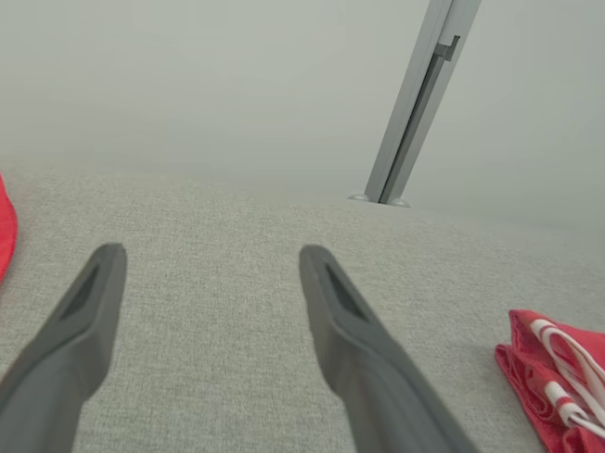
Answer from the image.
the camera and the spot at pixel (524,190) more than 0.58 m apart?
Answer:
yep
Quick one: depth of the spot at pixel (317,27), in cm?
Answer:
63.8 cm
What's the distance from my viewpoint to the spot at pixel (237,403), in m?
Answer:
0.217 m
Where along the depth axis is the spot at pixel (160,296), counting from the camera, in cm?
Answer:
26.5 cm
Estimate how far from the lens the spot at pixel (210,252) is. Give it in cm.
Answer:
31.7 cm
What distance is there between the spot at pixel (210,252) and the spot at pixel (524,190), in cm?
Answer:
65.6 cm
